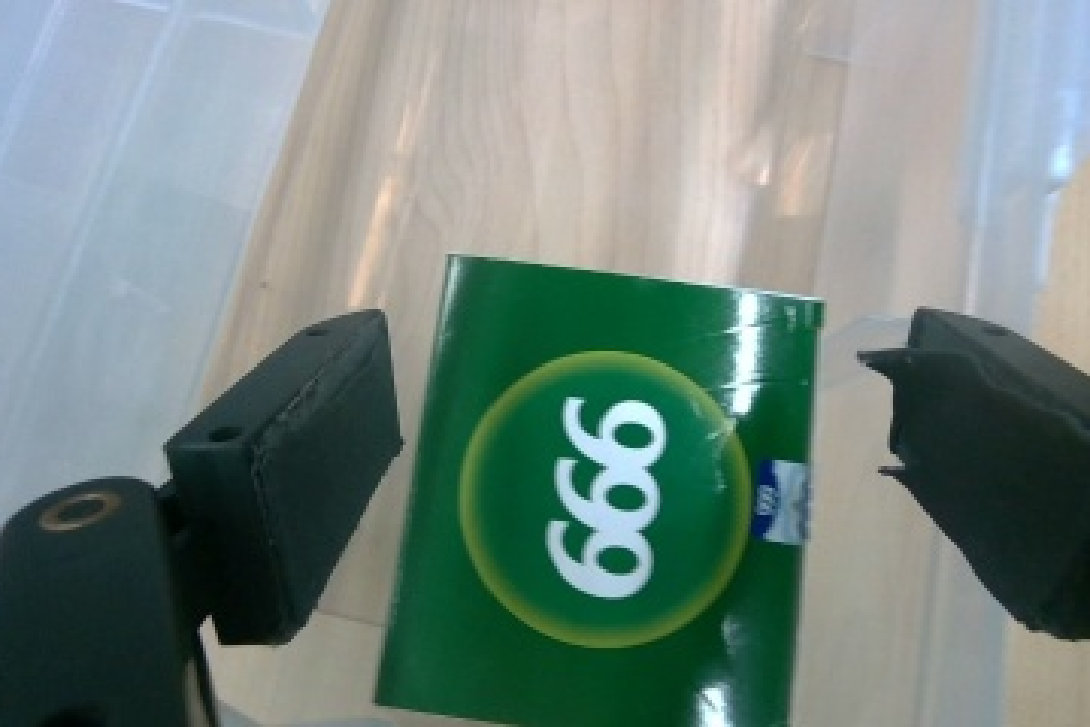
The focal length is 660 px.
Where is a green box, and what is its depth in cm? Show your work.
Position in the image: (594, 598)
Edge pixels: (416, 481), (804, 527)
Span in the image = sqrt((804 - 416)^2 + (527 - 481)^2) = 391 px
True span ≈ 7.3 cm
Depth = focal length * true span / span in the image = 660 * 7.3 / 391 = 12.3 cm
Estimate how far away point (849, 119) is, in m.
0.226
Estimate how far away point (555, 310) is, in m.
0.127
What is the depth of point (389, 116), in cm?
22.1
